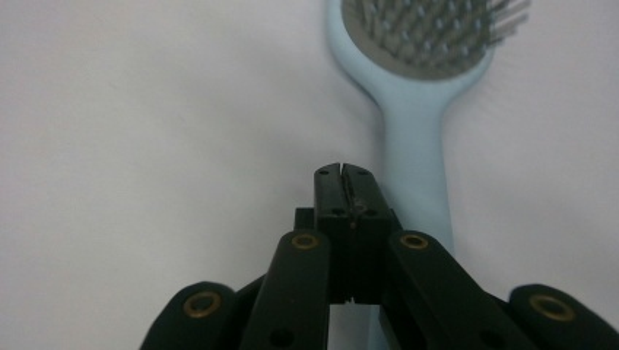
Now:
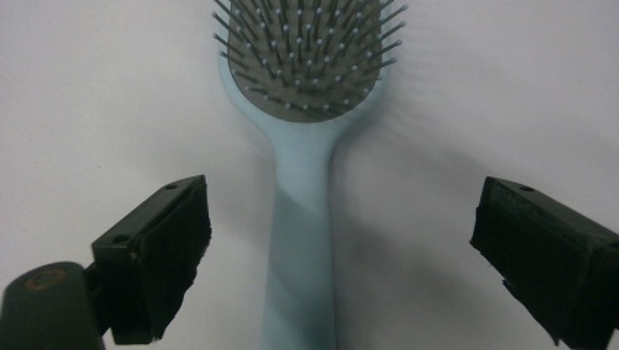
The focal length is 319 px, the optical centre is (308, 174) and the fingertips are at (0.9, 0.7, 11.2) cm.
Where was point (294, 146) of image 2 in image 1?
[409, 101]
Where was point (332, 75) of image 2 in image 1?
[449, 37]
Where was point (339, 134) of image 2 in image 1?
[451, 96]
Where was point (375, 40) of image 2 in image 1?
[486, 11]
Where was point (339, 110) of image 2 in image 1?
[453, 72]
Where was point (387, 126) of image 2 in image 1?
[482, 105]
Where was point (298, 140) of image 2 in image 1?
[414, 96]
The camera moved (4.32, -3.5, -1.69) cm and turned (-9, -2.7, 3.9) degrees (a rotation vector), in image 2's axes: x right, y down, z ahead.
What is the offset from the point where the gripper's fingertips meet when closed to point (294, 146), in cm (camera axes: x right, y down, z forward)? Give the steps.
Match in image 1: (409, 101)
Lens distortion: small
Without the rotation = (409, 101) rotated by (9, 2.7, -3.9) degrees = (424, 36)
Disparity in x = 424 − 294 = 130 px
Pixels from centre = 424 − 308 = 116 px
Depth = (focal length × move right − pixels from centre × move ahead) ÷ disparity = (319 × 4.32 − 116 × (-1.69)) ÷ 130 = (1378.08 − (-196.04)) ÷ 130 = 1574.12 ÷ 130 = 12.1 cm
Right of the camera = (x − centre x) × depth ÷ focal length = (294 − 308) × 12.1 ÷ 319 = -0.5 cm
Down from the camera = (y − centre y) × depth ÷ focal length = (146 − 174) × 12.1 ÷ 319 = -1.1 cm
Offset = (right, down, depth) − fingertips = (-0.5, -1.1, 12.1) − (0.9, 0.7, 11.2) = (-1.4, -1.8, 0.9) cm
Between the fingers? maybe
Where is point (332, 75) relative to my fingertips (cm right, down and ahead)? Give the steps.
Match in image 1: (449, 37)
Lens distortion: small
Without the rotation = (449, 37) rotated by (9, 2.7, -3.9) degrees = (469, -43)
Disparity in x = 469 − 332 = 137 px
Pixels from centre = 469 − 308 = 161 px
Depth = (focal length × move right − pixels from centre × move ahead) ÷ disparity = (319 × 4.32 − 161 × (-1.69)) ÷ 137 = (1378.08 − (-272.09)) ÷ 137 = 1650.17 ÷ 137 = 12.0 cm
Right of the camera = (x − centre x) × depth ÷ focal length = (332 − 308) × 12.0 ÷ 319 = 0.9 cm
Down from the camera = (y − centre y) × depth ÷ focal length = (75 − 174) × 12.0 ÷ 319 = -3.7 cm
Offset = (right, down, depth) − fingertips = (0.9, -3.7, 12.0) − (0.9, 0.7, 11.2) = (0.0, -4.4, 0.8) cm
Between the fingers? no
